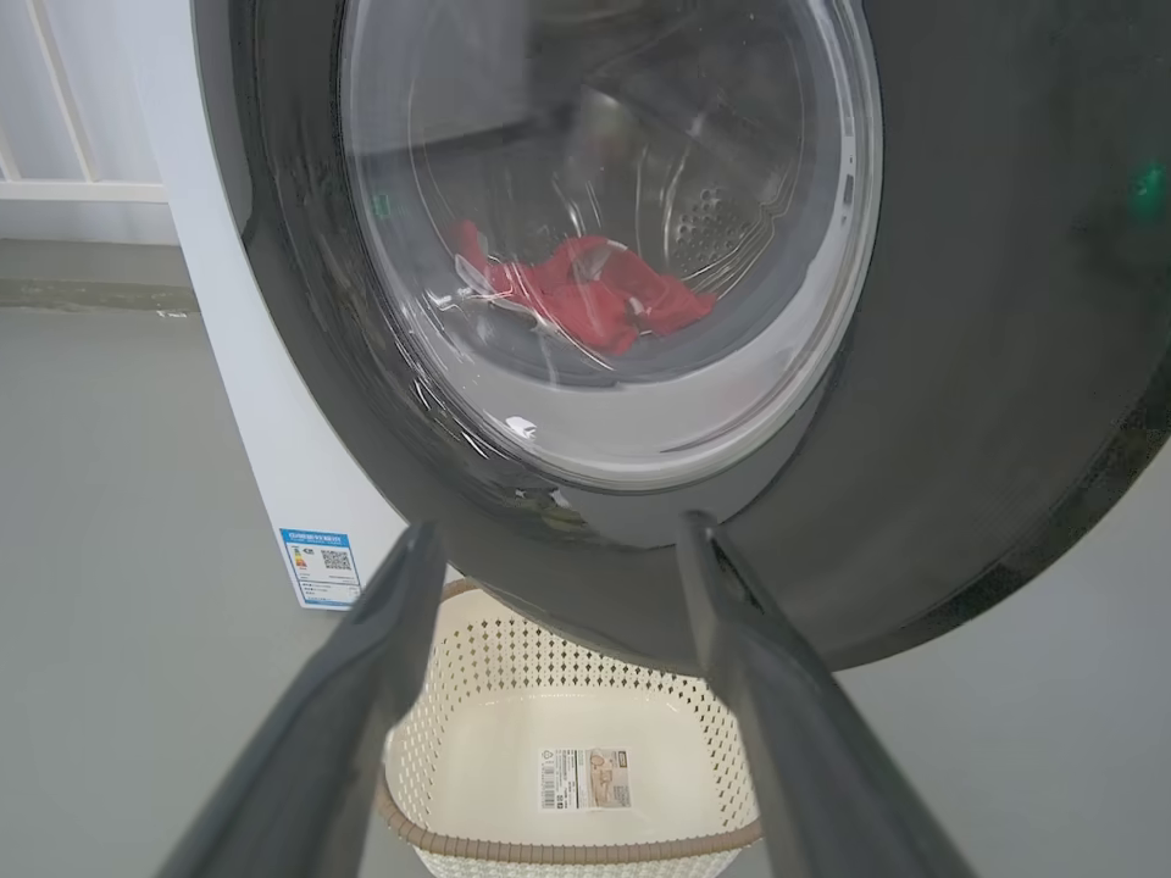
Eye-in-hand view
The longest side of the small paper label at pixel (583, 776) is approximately 7.4 cm.
